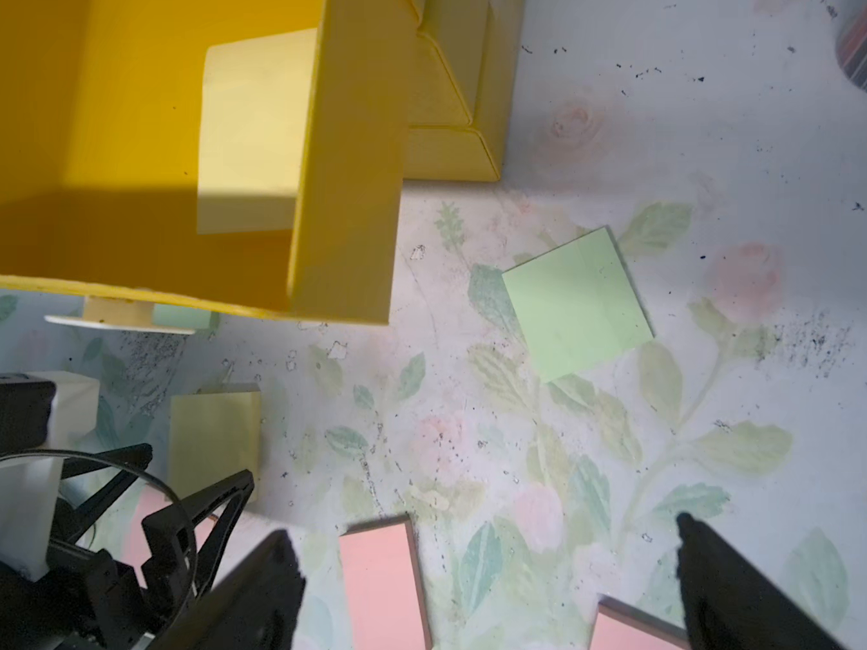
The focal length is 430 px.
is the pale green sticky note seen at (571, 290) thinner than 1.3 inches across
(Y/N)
N
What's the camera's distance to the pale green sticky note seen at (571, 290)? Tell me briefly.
That's 11.6 inches.
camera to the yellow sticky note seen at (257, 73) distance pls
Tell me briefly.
That's 7.0 inches.
